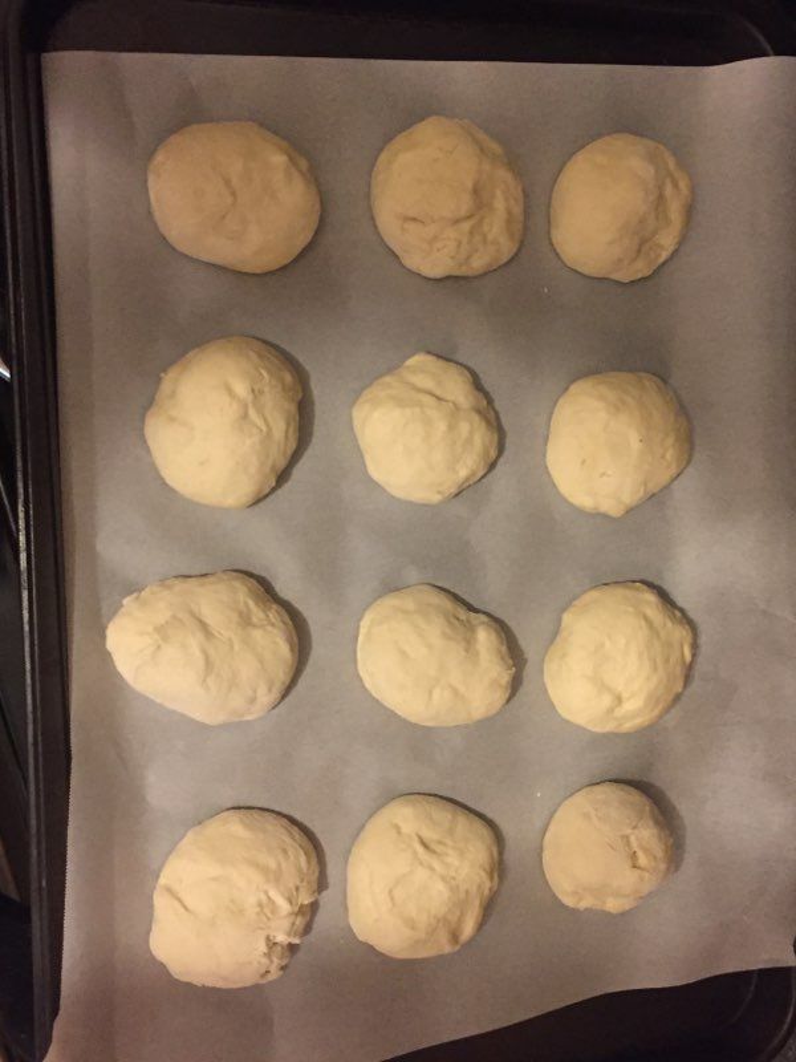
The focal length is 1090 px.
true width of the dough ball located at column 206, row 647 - 65 mm
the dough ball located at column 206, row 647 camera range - 481 mm
